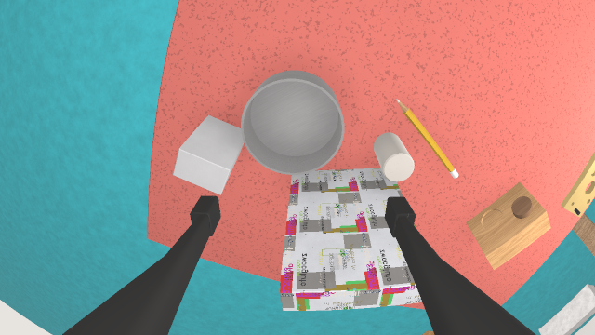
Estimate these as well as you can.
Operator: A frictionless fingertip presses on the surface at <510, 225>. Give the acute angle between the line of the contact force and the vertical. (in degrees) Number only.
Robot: 90
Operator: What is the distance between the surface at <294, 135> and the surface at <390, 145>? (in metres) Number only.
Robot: 0.114
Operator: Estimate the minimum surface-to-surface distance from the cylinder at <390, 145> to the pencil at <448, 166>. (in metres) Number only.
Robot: 0.024
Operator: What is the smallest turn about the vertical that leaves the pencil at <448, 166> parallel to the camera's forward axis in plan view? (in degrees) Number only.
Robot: 50
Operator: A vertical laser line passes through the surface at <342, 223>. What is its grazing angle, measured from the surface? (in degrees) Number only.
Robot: 0
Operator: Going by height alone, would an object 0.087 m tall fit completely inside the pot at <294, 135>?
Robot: No.
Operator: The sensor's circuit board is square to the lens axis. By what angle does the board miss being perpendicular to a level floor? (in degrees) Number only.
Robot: 60
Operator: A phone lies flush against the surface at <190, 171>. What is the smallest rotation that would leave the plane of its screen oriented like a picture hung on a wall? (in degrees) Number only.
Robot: 90
